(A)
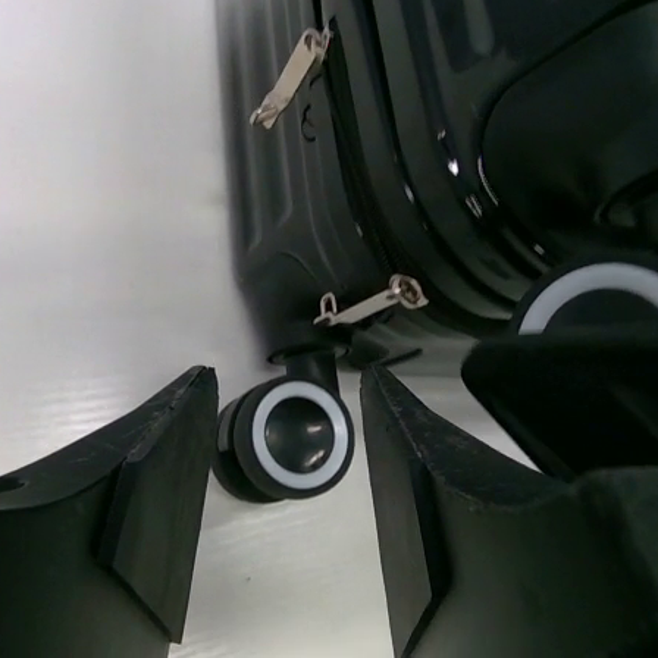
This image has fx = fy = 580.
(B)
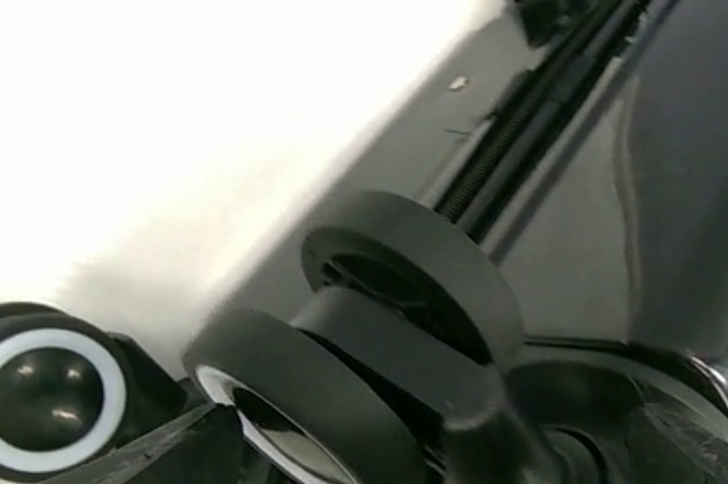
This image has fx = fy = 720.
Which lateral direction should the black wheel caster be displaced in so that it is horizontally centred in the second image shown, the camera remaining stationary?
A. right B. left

A.

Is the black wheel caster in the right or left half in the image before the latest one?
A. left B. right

B.

